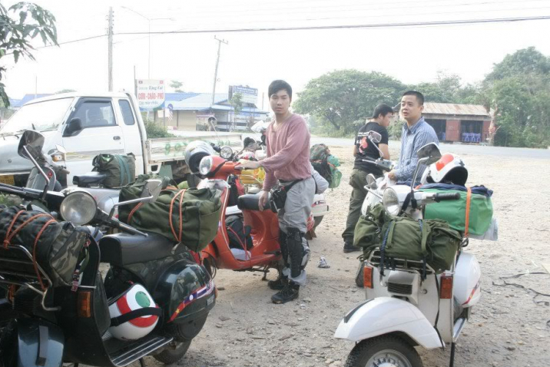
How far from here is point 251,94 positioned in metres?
53.8

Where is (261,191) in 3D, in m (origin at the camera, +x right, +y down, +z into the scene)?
(-0.12, 0.07, 4.35)

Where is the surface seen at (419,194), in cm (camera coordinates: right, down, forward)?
(82, 6, 276)

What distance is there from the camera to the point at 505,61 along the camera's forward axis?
52244 millimetres

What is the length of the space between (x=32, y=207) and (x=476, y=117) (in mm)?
41454

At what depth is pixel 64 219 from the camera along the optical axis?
84.9 inches

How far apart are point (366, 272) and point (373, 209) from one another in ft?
1.34

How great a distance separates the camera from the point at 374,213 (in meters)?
2.69

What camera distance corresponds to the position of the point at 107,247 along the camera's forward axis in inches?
97.0

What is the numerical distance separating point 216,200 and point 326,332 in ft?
5.08

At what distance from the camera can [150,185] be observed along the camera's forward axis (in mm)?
2466

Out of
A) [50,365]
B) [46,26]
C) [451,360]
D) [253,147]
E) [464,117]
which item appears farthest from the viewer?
[464,117]

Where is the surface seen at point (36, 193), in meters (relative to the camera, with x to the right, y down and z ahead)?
(-1.11, 0.04, 2.25)

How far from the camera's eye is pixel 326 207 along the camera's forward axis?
5816 mm

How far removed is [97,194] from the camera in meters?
4.58

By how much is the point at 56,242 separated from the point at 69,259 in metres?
0.11

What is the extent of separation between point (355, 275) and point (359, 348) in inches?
101

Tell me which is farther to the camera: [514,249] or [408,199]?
[514,249]

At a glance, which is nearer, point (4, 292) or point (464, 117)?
point (4, 292)

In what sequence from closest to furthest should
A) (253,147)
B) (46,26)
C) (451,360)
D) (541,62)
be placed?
(451,360) < (46,26) < (253,147) < (541,62)

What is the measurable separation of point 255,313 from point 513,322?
205 cm

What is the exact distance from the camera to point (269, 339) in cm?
354

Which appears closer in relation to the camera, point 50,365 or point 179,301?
point 50,365
